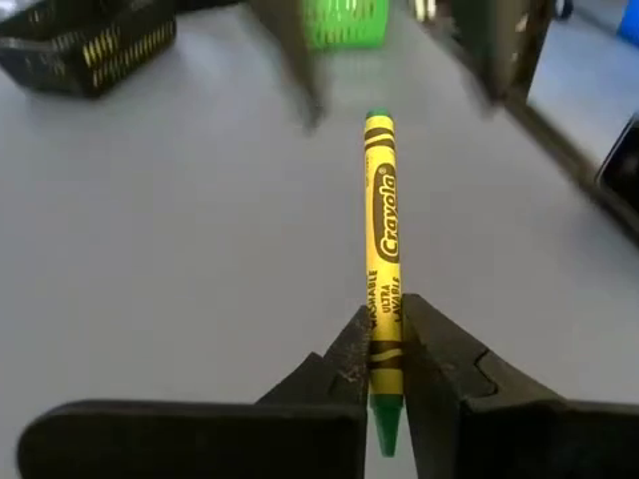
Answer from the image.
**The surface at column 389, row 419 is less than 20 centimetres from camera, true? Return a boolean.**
True

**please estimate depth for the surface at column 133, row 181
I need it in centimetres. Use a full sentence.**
The range from the camera to the surface at column 133, row 181 is 29.3 centimetres.

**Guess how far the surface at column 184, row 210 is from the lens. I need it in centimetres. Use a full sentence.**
The surface at column 184, row 210 is at a depth of 26.8 centimetres.

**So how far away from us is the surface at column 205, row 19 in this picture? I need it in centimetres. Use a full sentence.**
Along the camera's viewing axis, the surface at column 205, row 19 is 48.6 centimetres out.

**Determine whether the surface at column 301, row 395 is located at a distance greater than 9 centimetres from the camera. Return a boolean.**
False

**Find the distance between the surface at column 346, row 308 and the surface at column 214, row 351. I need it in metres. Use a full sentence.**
The distance separating the surface at column 346, row 308 and the surface at column 214, row 351 is roughly 0.065 metres.

